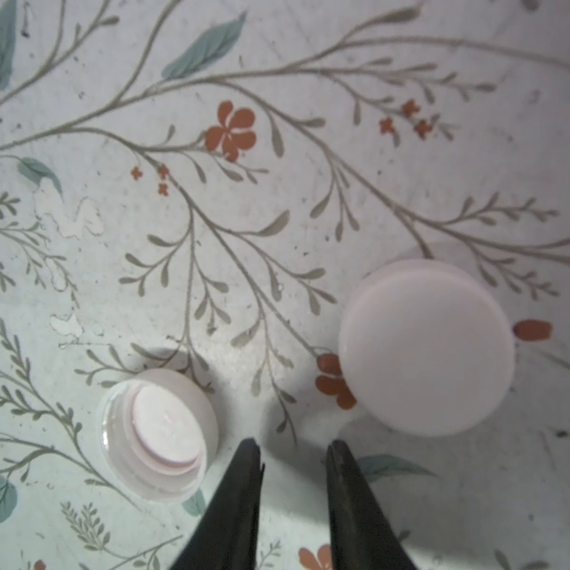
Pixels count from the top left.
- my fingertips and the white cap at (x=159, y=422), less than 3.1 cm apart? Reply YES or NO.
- NO
